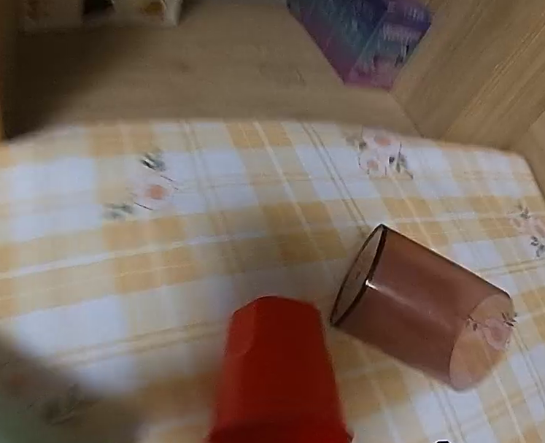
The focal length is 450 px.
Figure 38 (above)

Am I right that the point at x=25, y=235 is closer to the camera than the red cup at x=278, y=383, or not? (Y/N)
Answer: N
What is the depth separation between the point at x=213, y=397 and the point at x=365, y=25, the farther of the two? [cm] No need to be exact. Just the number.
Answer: 23
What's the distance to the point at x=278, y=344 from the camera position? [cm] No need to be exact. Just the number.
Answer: 19
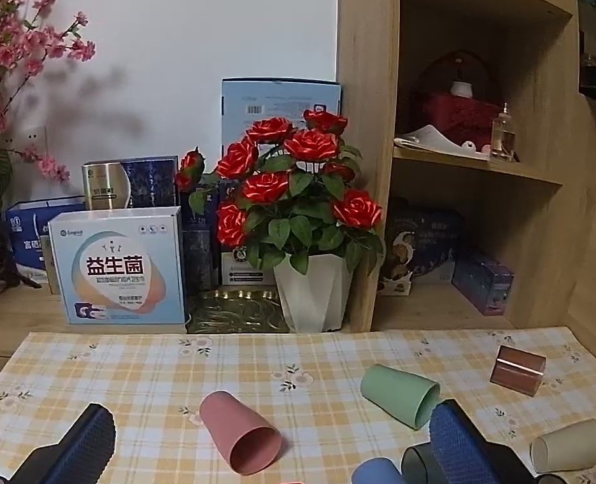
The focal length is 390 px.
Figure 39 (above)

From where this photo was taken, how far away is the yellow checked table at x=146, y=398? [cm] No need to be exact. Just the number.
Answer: 52
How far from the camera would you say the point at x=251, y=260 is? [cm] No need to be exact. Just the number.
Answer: 65
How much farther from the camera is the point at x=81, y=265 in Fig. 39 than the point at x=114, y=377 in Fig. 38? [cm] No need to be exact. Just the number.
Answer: 50
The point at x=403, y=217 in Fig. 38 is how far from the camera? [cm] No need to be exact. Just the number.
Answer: 35
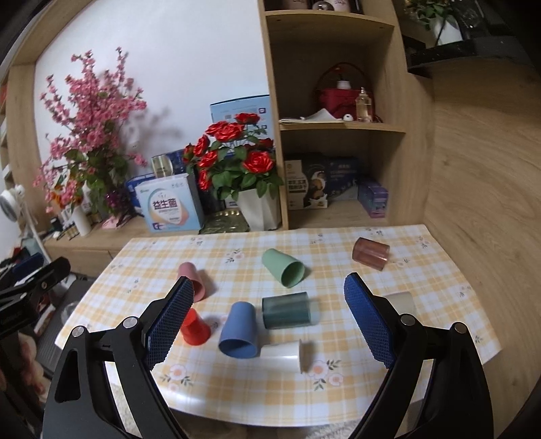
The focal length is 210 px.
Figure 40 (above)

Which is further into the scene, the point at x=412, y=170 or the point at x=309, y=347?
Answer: point at x=412, y=170
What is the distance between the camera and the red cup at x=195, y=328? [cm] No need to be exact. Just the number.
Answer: 36
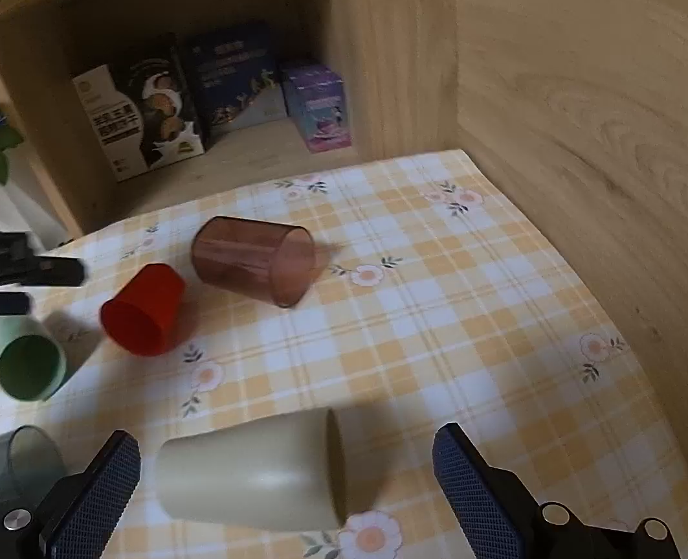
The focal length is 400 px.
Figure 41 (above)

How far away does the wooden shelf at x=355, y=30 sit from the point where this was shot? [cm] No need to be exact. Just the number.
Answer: 42
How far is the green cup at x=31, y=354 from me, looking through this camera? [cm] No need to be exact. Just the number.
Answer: 30
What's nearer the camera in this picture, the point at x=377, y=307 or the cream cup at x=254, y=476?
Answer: cream cup at x=254, y=476
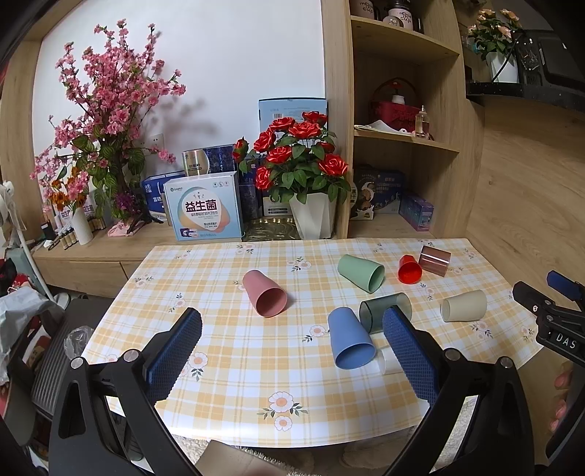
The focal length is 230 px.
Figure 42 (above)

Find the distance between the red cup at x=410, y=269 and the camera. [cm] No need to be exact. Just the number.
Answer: 53
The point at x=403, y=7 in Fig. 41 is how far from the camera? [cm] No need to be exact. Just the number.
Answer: 39
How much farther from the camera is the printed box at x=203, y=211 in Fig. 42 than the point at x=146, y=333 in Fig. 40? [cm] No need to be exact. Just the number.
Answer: 70
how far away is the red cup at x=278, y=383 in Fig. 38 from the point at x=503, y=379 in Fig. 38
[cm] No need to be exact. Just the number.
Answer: 21
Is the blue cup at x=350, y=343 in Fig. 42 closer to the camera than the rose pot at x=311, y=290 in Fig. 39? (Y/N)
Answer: Y
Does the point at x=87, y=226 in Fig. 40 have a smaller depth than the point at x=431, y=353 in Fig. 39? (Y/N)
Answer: N
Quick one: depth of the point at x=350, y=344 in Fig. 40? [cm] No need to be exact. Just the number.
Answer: 33
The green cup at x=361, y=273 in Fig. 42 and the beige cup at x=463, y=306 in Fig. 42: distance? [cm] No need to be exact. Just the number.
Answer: 26
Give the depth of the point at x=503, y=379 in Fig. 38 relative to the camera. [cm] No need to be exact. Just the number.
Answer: 28
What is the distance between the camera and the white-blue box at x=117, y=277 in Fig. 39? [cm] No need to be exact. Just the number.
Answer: 73
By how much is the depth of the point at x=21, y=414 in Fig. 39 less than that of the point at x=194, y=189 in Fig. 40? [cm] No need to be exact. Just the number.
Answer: 38
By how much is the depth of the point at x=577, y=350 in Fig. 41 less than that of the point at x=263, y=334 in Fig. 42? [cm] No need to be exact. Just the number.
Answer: 12
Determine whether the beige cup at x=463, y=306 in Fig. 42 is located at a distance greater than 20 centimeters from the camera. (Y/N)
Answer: Y
